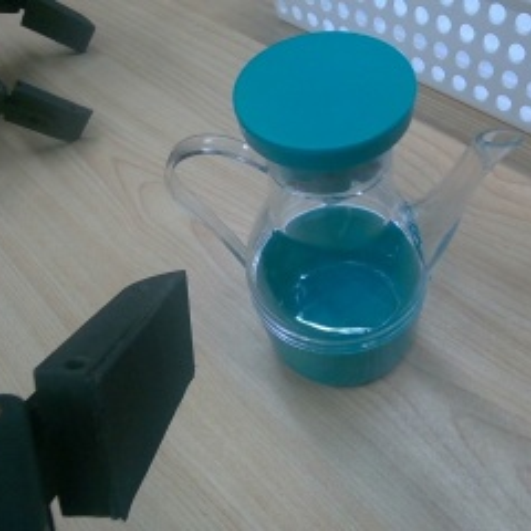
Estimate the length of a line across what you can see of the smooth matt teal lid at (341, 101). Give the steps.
Real size ≈ 4.1 cm
Edges: (233, 101), (414, 101)
Size in the image = 414 − 233 = 181 px
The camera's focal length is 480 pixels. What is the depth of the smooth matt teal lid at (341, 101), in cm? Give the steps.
Depth = focal length × real size ÷ size in the image = 480 × 4.1 ÷ 181 = 10.9 cm
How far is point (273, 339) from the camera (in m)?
0.177
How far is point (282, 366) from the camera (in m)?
0.199
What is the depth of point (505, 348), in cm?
19.7
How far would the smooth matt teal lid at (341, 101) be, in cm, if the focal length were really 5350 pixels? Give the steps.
Depth = focal length × real size ÷ size in the image = 5350 × 4.1 ÷ 181 = 121.2 cm
